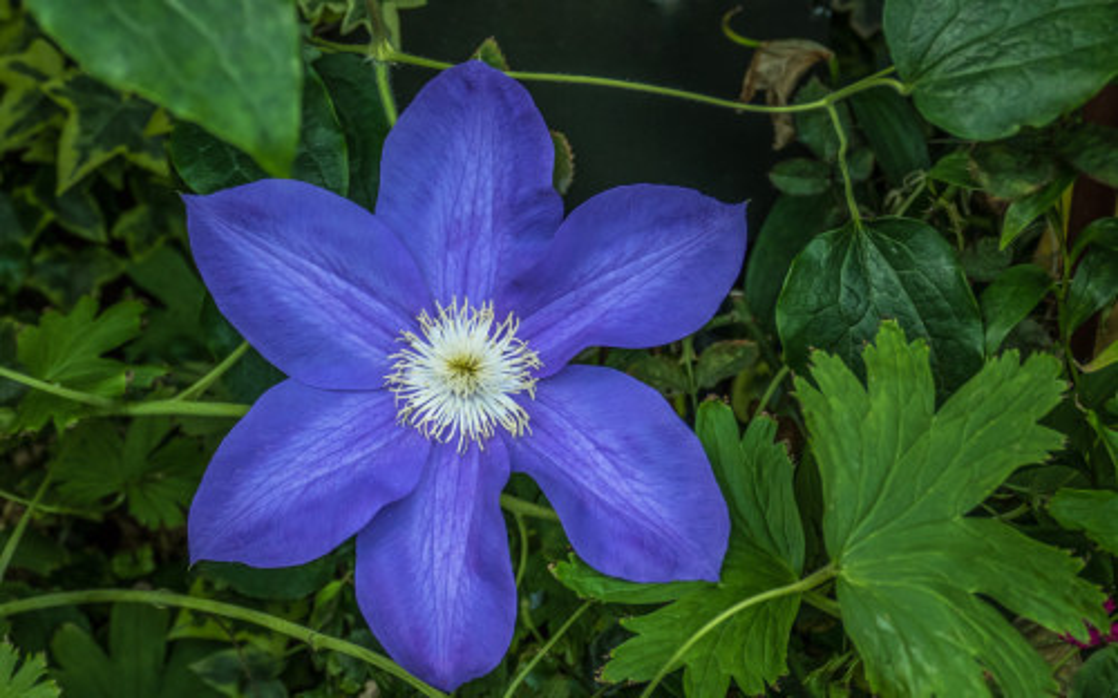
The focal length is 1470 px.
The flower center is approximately thirty-four millimetres in width.
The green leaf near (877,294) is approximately forty-six millimetres in width.
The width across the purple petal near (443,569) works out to thirty-three millimetres.
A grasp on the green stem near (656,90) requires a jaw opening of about two millimetres.
